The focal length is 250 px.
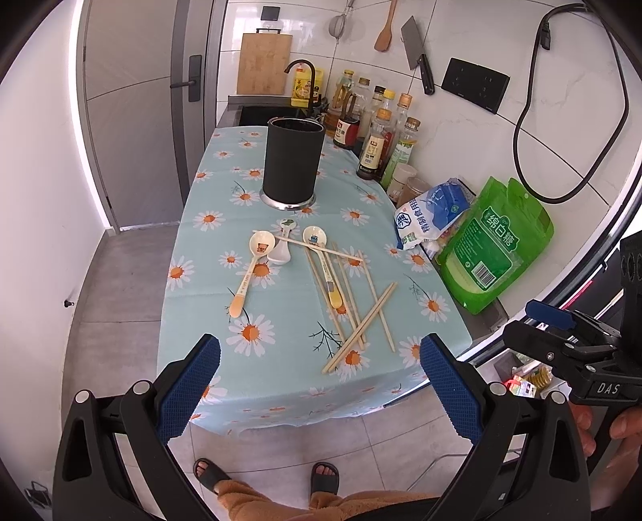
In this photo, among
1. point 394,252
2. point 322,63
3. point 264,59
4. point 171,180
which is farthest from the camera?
point 171,180

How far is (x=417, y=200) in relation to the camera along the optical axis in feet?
1.560

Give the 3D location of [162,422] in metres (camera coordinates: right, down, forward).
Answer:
(-0.051, 0.049, 0.055)

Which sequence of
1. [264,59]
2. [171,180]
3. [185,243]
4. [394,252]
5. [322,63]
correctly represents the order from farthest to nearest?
[171,180] > [322,63] > [264,59] > [394,252] > [185,243]

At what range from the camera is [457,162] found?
17.09 inches

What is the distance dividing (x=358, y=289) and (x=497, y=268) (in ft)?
0.787

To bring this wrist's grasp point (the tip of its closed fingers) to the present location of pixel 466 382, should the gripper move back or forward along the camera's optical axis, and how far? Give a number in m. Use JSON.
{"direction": "back", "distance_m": 0.060}

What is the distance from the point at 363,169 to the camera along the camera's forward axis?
621mm

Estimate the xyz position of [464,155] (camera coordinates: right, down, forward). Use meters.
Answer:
(0.292, -0.230, 0.410)

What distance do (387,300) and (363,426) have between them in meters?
0.951

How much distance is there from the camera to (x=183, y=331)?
0.281 m

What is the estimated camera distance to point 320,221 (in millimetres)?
477

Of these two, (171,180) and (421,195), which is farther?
(171,180)

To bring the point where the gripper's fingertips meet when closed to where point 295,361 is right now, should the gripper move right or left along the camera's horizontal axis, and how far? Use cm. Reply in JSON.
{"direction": "left", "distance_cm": 3.3}

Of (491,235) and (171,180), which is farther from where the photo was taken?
(171,180)

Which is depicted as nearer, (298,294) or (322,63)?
(298,294)

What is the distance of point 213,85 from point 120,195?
0.981 meters

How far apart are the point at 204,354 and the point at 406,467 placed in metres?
1.308

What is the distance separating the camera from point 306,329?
0.322 meters

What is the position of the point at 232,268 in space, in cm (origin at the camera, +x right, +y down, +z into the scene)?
(-13.8, 0.1, 36.4)

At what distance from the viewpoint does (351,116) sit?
2.294ft

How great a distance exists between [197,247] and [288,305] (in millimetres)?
187

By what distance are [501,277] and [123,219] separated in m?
2.100

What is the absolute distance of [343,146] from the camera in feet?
2.504

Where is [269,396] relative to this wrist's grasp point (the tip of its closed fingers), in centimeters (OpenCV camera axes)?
(-6.0, 11.3, 12.4)

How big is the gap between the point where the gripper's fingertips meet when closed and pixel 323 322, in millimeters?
207

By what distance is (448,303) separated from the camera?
15.58 inches
